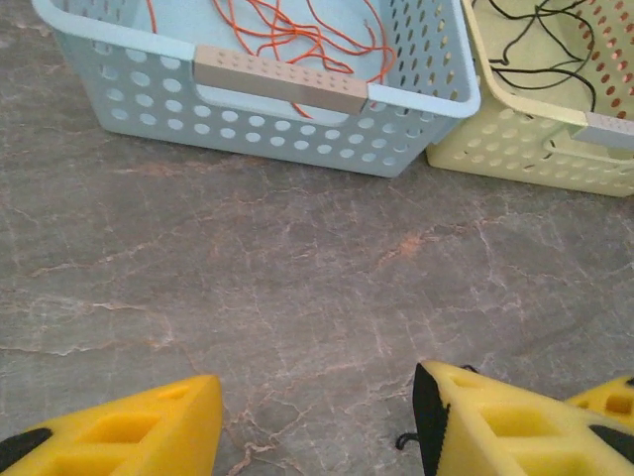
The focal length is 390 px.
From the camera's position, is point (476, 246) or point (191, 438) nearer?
point (191, 438)

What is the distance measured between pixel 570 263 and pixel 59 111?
0.360 metres

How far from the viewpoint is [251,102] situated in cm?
23.4

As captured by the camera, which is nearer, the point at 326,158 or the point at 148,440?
the point at 148,440

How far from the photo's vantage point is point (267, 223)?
0.236 metres

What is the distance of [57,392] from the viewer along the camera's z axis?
0.175 metres

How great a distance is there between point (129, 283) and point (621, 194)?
0.379 metres

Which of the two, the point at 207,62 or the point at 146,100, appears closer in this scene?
the point at 207,62

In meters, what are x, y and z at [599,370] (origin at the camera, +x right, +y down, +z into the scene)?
(0.191, 0.087, 0.256)

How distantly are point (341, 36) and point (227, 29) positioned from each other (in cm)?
9.2

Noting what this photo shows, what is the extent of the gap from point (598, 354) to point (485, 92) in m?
0.192

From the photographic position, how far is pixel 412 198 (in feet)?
0.895

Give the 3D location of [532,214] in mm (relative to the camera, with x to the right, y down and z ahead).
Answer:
(169, -19, 298)

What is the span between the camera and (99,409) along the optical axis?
0.072 m

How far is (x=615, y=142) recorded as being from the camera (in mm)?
235

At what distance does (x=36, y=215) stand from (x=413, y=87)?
0.242m

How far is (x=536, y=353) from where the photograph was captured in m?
0.249

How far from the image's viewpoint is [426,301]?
24.3 centimetres

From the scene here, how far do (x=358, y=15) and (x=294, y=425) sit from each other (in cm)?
32.2

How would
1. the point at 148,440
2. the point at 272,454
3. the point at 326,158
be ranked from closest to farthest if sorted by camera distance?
the point at 148,440 → the point at 272,454 → the point at 326,158

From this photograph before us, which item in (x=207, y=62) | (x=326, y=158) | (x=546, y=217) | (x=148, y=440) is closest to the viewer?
(x=148, y=440)

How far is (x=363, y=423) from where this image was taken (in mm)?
204

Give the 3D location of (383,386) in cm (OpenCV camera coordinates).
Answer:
(4.0, 8.1, 21.4)
